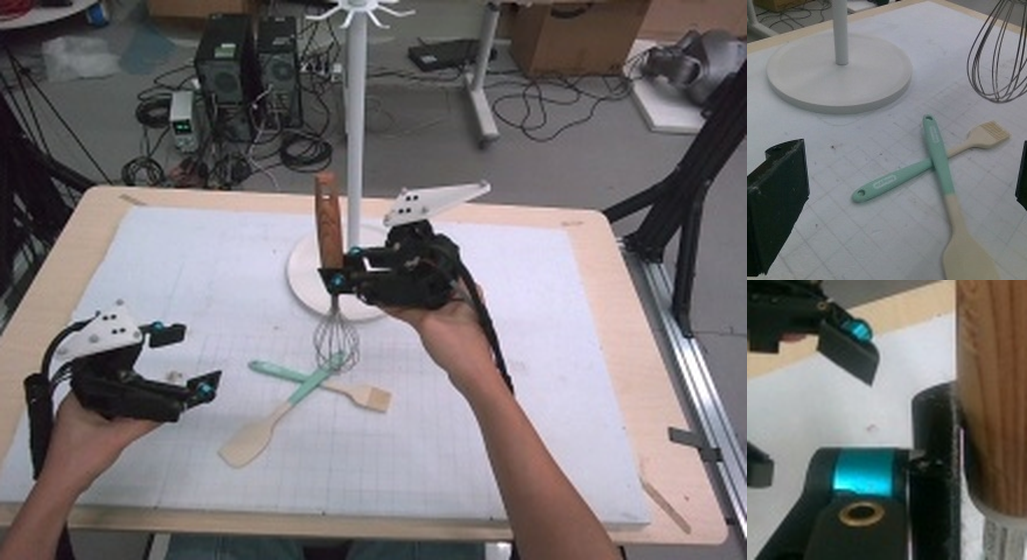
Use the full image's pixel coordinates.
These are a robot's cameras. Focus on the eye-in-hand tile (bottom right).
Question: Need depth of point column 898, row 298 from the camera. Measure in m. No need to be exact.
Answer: About 0.62 m.

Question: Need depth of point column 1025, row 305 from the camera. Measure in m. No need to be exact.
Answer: About 0.07 m.

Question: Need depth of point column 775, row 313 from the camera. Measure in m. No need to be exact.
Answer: About 0.30 m.

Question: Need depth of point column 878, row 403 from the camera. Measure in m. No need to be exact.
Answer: About 0.47 m.

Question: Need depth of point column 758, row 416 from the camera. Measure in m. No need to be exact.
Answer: About 0.50 m.

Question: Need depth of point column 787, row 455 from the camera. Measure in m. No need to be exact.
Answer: About 0.45 m.

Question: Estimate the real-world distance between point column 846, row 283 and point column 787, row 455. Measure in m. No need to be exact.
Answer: About 1.55 m.

